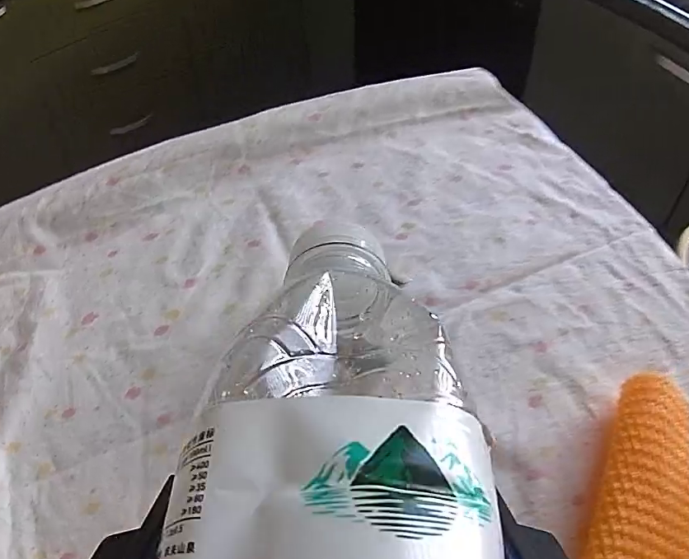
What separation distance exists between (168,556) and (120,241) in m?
0.305

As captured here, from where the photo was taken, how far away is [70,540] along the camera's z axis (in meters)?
0.199

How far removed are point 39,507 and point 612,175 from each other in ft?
3.361

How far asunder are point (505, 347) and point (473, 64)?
98.2cm

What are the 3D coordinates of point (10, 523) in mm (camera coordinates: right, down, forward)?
(-176, 121, 200)

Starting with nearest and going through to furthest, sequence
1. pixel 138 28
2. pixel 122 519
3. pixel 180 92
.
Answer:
pixel 122 519
pixel 138 28
pixel 180 92

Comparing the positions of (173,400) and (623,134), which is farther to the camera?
(623,134)

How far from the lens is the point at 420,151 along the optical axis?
41.1 cm

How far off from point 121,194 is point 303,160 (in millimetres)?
142

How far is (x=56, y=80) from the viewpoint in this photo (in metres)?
1.183

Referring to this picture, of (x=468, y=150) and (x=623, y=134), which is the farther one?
(x=623, y=134)

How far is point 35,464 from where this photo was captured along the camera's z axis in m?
0.224

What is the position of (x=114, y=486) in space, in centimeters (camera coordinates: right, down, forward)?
(-11.6, 10.1, 22.0)

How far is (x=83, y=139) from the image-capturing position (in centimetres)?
134.9

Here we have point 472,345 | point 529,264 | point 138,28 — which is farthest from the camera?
point 138,28

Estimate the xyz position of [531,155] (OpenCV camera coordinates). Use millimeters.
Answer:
(163, -113, 417)

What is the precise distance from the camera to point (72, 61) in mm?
1181

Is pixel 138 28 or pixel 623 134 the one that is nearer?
pixel 623 134

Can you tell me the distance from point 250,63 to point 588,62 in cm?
108.1

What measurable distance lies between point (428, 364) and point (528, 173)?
34.4cm

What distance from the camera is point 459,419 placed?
94mm

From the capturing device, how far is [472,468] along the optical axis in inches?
3.43

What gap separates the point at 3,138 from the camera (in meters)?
1.177
